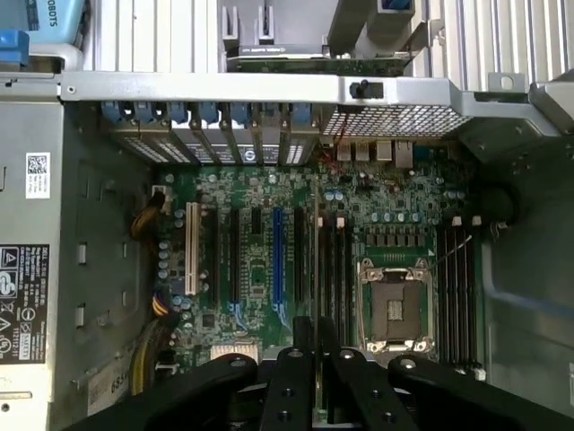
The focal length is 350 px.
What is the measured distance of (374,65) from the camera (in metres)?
0.31

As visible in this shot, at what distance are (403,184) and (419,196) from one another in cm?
2.0

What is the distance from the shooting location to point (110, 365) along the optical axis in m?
0.26

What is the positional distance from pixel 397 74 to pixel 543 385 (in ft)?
0.95

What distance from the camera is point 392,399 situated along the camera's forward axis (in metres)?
0.08

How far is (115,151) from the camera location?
26.3 centimetres

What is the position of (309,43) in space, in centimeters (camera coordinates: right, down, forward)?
(2.5, -18.6, 37.2)

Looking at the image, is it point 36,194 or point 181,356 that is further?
point 181,356

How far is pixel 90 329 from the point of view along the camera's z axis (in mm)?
230

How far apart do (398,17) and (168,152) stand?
264 millimetres

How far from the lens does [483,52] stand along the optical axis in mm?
395

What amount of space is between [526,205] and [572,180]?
5.0 cm

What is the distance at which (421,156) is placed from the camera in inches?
13.99

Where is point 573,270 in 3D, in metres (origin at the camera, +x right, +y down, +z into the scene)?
(0.209, 0.037, 0.254)

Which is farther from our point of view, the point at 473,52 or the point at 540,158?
the point at 473,52

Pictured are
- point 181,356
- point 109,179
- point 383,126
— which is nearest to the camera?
point 109,179

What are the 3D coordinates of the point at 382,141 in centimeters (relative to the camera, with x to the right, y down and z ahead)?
(9.0, -7.3, 32.9)

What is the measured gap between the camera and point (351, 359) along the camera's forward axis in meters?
0.10

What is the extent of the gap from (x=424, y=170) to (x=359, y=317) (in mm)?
163

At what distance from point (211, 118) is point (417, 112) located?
0.15 meters

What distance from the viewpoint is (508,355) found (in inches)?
12.58

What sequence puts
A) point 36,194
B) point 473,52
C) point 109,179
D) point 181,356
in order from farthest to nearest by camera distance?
point 473,52
point 181,356
point 109,179
point 36,194

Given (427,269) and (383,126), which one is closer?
(383,126)
